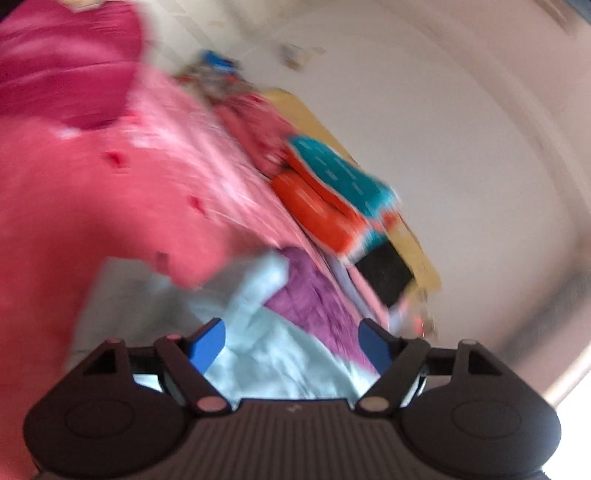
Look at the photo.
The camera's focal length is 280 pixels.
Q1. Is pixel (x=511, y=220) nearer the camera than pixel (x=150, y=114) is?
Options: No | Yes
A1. No

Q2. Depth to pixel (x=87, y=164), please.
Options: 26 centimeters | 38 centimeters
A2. 26 centimeters

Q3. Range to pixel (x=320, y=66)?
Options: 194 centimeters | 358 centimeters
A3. 194 centimeters

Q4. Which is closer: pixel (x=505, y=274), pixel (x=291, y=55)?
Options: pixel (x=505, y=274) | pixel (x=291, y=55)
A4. pixel (x=505, y=274)

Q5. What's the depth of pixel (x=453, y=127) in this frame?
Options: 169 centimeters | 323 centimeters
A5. 169 centimeters

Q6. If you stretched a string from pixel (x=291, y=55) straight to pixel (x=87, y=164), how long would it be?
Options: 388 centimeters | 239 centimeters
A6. 239 centimeters

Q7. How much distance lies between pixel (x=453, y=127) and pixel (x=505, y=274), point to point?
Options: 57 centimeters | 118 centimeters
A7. 118 centimeters

